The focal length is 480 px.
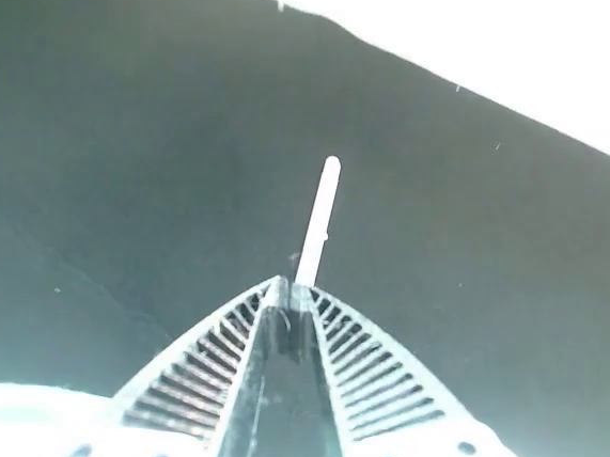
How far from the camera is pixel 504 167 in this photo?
39.5 centimetres

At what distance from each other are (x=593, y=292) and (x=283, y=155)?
0.256m

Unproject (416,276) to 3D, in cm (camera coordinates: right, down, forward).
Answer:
(8.2, 3.5, 35.9)

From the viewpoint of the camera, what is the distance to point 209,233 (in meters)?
0.379

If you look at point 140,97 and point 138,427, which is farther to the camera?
point 140,97

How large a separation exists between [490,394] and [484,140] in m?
0.203

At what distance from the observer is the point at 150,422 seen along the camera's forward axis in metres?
0.086

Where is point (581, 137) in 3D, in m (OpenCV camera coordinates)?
(0.231, -0.076, 0.404)

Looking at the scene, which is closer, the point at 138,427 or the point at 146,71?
the point at 138,427

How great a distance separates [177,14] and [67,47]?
10.9cm

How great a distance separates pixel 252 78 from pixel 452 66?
0.177 m

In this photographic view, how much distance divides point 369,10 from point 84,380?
35.9 centimetres

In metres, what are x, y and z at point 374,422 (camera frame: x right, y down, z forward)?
(0.012, 0.035, 0.088)

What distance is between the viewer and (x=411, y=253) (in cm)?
36.6

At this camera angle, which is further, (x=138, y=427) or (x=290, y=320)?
(x=290, y=320)

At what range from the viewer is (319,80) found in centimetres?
43.7

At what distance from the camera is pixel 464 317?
34.4 cm

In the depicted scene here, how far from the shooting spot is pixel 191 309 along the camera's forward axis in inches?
13.93

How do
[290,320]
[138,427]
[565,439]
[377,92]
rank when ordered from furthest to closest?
[377,92], [565,439], [290,320], [138,427]

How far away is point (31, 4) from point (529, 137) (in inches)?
19.43

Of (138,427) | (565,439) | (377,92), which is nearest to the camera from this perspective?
(138,427)

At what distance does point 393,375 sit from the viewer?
0.321 ft

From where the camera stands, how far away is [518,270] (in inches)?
14.07
